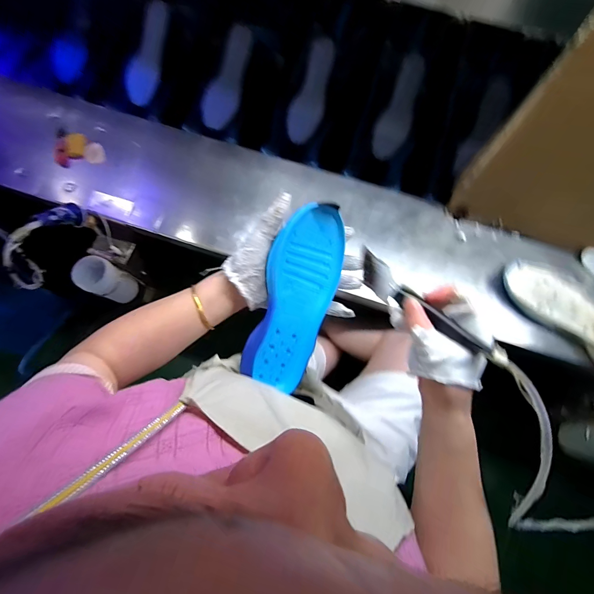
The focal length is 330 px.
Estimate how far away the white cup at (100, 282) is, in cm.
71.4
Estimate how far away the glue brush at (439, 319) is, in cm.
32.0
